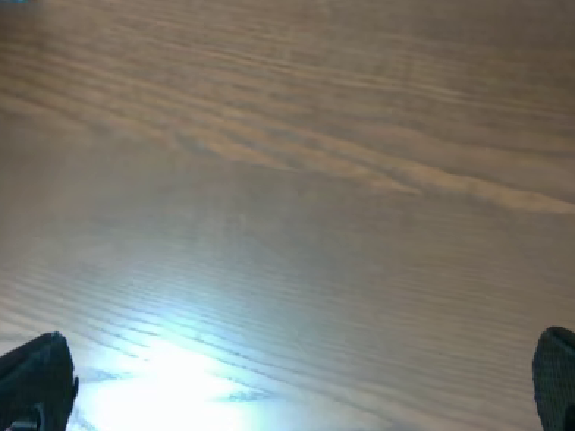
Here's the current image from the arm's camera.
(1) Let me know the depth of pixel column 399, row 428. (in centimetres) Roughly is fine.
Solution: Depth: 37 cm.
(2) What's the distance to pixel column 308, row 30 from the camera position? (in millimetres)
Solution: Maybe 396 mm.
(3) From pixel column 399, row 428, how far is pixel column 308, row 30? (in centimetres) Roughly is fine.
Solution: Approximately 33 cm.
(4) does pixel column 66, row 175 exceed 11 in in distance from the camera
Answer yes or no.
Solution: Yes
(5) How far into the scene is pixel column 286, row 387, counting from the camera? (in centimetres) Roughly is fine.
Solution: Estimated at 38 cm.
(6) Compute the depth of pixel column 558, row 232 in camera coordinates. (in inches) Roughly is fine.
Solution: Its depth is about 14 in.
